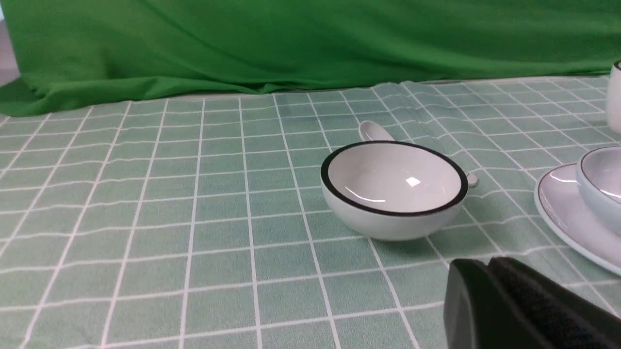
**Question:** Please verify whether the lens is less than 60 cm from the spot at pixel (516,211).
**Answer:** yes

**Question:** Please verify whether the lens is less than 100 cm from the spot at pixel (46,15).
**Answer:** yes

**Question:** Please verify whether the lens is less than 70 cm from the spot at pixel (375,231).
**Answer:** yes

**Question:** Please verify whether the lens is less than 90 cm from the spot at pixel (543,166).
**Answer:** yes

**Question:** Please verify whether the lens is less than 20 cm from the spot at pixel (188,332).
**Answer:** no

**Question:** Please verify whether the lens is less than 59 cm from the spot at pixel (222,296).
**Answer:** yes

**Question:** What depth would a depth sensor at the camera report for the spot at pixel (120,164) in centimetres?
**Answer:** 45.4 cm

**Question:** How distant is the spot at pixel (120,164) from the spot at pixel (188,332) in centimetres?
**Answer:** 23.9 cm

